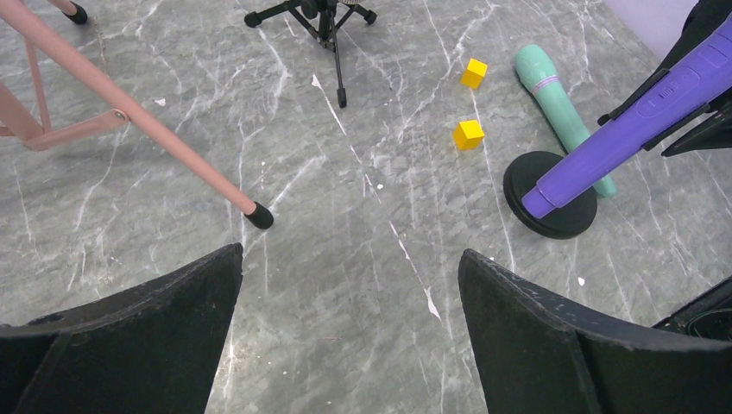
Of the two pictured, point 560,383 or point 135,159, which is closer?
point 560,383

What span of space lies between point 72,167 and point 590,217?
1.815 ft

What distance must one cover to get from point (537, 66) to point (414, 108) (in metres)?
0.18

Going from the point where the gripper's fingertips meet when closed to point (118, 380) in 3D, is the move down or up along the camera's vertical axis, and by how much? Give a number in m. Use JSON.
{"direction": "down", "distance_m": 0.017}

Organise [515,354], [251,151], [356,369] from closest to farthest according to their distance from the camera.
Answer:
[515,354] < [356,369] < [251,151]

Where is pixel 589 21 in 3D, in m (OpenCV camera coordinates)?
(0.397, -0.332, 0.653)

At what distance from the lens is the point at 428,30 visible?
55.4 cm

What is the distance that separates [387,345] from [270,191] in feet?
0.62

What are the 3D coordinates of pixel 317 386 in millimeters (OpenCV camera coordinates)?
(-40, 149, 312)

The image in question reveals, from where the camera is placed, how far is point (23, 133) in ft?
1.00

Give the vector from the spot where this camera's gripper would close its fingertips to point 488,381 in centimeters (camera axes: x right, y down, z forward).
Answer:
(4.4, 3.5, -3.6)

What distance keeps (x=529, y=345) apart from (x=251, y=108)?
1.345 feet

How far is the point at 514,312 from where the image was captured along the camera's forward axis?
0.09m

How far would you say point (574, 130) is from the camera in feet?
1.54

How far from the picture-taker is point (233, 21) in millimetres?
485

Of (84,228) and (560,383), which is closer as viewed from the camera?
(560,383)

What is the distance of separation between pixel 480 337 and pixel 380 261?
254mm

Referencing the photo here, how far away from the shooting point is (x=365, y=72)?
1.604 feet

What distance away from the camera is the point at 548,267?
1.334ft

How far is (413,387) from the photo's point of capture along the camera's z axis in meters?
0.33

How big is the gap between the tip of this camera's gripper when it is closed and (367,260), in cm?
22.4

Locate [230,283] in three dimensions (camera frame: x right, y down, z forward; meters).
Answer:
(-0.049, 0.027, 0.137)

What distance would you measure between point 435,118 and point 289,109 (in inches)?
7.18

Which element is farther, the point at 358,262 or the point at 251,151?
the point at 251,151

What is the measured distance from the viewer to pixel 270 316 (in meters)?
0.33

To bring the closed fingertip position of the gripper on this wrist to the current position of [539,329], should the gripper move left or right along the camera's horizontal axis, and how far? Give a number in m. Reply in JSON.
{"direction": "right", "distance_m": 0.044}

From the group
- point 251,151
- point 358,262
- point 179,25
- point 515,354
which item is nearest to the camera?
point 515,354
